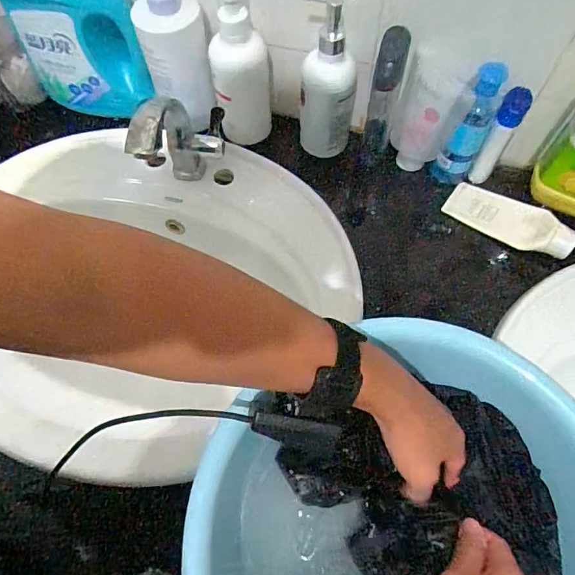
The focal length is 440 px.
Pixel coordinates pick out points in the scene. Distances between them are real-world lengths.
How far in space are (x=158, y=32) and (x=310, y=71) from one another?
7.15 inches

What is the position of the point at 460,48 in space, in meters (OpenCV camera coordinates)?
(0.181, -0.249, 0.455)

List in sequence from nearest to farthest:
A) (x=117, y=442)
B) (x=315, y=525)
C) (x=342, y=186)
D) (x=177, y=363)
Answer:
(x=177, y=363) < (x=315, y=525) < (x=117, y=442) < (x=342, y=186)

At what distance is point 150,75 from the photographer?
1.901 ft

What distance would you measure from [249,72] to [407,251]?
0.313 metres

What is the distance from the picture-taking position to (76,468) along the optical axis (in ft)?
1.469

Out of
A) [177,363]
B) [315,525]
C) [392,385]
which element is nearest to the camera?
[177,363]

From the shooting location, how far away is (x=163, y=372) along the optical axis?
0.268 m

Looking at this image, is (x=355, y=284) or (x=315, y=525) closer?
(x=315, y=525)

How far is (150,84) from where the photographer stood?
0.595m

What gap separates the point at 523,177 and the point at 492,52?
0.213m

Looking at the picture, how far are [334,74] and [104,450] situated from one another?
485 mm

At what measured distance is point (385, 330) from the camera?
0.393 m

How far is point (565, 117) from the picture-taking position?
1.633 ft

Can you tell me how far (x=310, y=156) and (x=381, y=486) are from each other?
0.437m

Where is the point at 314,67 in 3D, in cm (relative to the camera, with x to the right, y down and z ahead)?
(3.2, -25.7, 51.1)

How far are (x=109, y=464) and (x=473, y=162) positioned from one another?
55.5 cm

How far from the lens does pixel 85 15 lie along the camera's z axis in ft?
1.705

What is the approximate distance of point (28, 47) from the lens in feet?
1.924

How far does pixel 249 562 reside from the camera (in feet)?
1.232

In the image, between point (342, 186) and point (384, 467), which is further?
point (342, 186)

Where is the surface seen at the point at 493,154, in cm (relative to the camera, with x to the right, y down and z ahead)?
(26.1, -16.8, 55.6)

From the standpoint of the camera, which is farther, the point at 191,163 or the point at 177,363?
the point at 191,163
